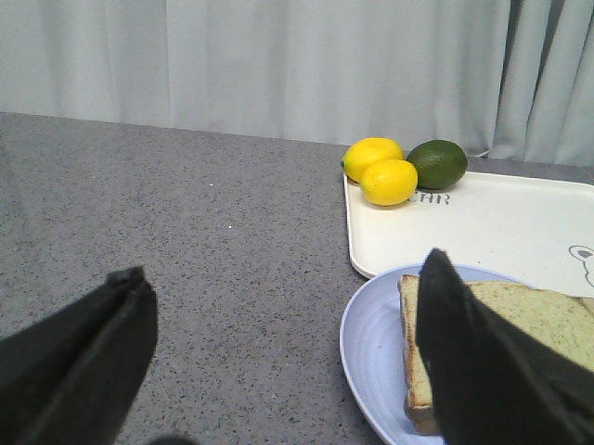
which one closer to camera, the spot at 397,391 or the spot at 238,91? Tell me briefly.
The spot at 397,391 is nearer the lens.
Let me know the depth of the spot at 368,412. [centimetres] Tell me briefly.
28.9 centimetres, roughly.
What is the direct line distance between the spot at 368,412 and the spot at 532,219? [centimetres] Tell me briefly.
Just about 41.0 centimetres.
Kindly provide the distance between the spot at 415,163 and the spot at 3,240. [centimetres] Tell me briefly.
I'd say 48.4 centimetres.
